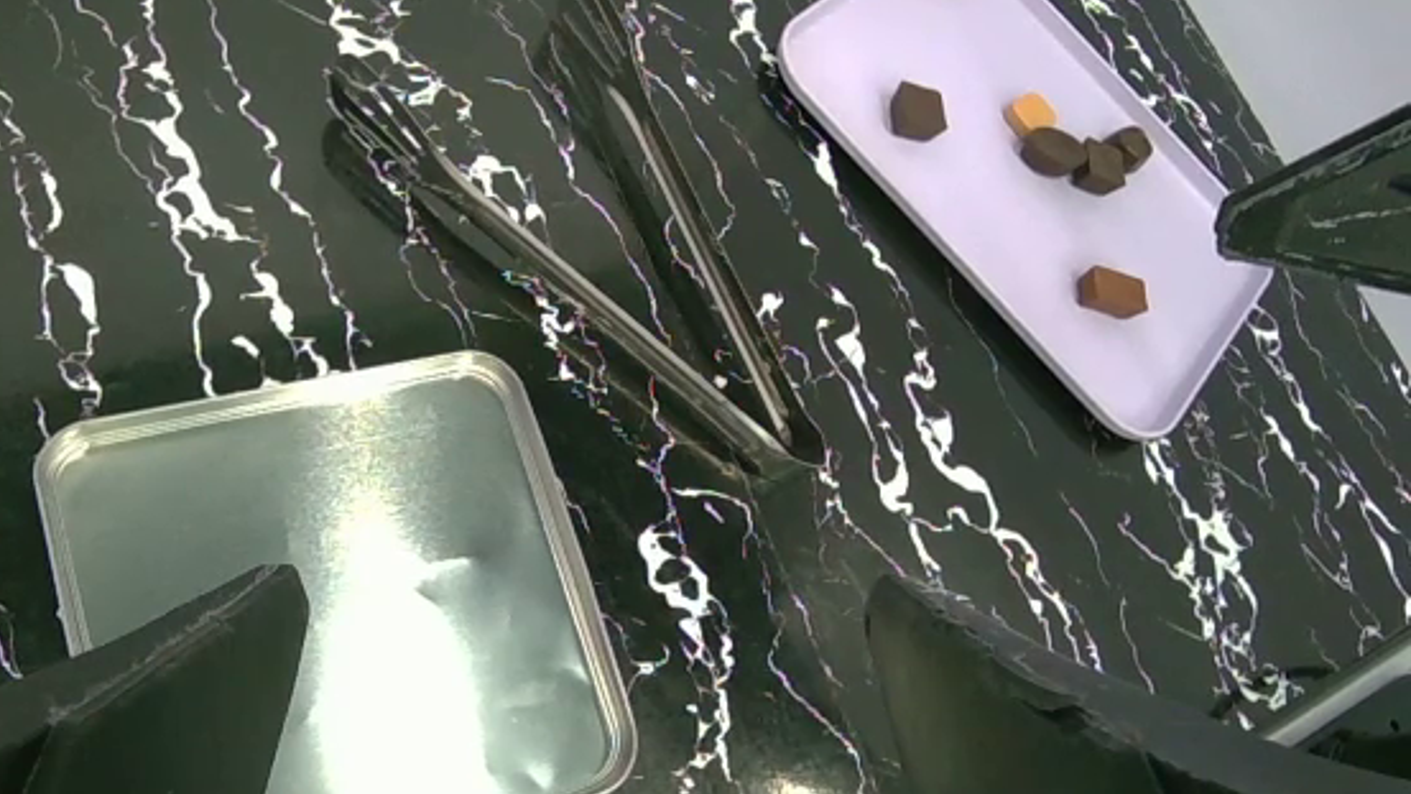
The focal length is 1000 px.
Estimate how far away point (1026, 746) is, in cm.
9.8
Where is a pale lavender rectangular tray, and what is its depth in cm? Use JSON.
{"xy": [983, 39], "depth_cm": 61.2}
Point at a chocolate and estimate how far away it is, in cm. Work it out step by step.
Position in the image: (1049, 154)
Endpoints: (1021, 151), (1085, 151)
Apparent size = 1085 - 1021 = 64 px
Real size ≈ 3.8 cm
Distance from the camera = focal length * real size / apparent size = 1000 * 3.8 / 64 = 59.4 cm
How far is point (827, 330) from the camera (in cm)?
49.9
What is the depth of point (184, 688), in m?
0.11
